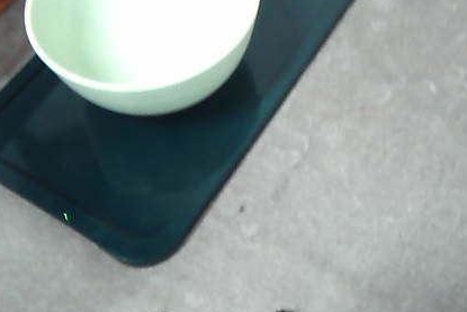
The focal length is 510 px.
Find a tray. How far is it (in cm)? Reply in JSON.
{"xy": [132, 180], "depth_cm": 30.6}
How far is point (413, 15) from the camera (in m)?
0.348
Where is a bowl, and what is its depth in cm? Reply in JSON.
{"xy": [141, 23], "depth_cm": 33.9}
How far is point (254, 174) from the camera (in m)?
0.307
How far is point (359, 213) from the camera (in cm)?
29.1
